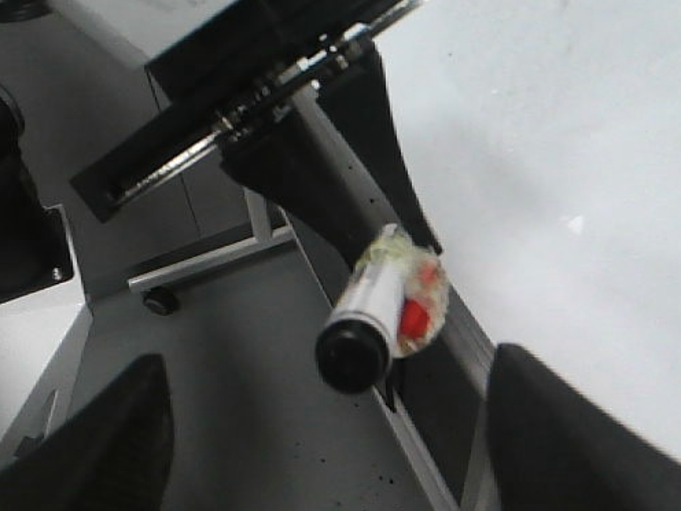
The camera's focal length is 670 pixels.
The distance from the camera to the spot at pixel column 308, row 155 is 21.4 cm.
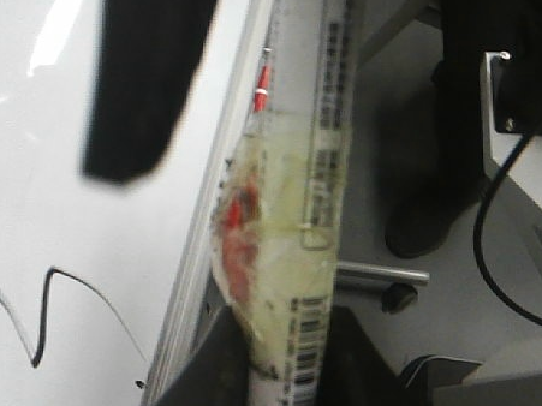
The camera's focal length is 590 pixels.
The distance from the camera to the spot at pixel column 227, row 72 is 39.5 cm.
